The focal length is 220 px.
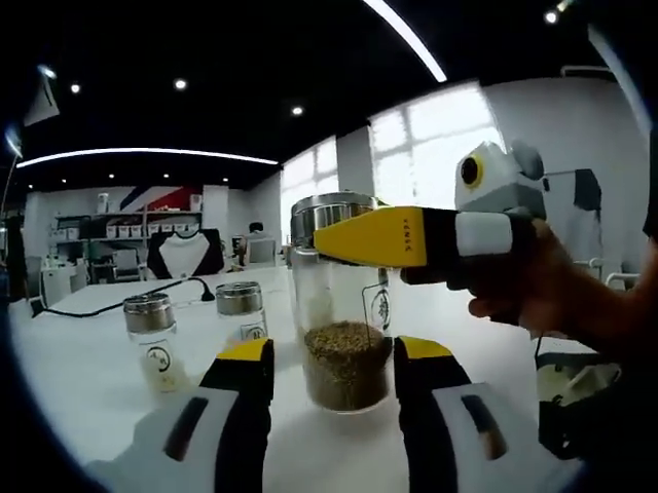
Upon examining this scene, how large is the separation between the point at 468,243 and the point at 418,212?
0.027m

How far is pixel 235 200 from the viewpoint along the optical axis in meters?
5.153

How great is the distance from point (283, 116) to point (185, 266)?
9.743ft

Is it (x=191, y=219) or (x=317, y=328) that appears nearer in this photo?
(x=317, y=328)

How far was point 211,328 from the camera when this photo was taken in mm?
285

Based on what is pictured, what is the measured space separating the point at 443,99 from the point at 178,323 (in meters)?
3.008

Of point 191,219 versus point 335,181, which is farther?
point 191,219

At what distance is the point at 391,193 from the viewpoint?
263.5 centimetres

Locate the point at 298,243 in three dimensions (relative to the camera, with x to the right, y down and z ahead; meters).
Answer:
(-0.020, -0.001, 0.113)

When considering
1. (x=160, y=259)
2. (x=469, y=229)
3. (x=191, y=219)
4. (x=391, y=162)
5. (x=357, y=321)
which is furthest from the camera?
(x=191, y=219)

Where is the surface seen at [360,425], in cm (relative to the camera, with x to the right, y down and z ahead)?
(1.6, 12.1, 10.7)

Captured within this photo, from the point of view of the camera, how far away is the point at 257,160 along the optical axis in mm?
3680

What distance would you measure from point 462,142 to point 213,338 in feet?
8.622

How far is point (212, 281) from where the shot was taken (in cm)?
75.0

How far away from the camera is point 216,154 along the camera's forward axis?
3116mm

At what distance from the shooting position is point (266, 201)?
485.5 centimetres

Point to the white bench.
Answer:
(92, 380)

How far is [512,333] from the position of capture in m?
0.182
